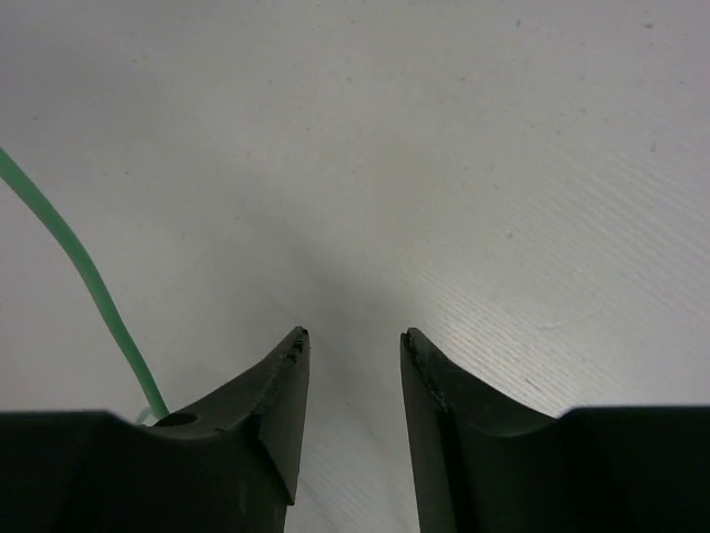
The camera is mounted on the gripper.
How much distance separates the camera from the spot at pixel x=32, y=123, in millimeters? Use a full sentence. The spot at pixel x=32, y=123 has a depth from the camera of 285 millimeters.
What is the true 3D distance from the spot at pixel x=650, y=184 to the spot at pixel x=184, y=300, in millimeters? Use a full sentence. The actual distance between the spot at pixel x=650, y=184 and the spot at pixel x=184, y=300 is close to 271 millimeters.
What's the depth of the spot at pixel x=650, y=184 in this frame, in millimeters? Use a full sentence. The camera is separated from the spot at pixel x=650, y=184 by 236 millimeters.
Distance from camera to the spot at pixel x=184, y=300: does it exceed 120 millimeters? yep
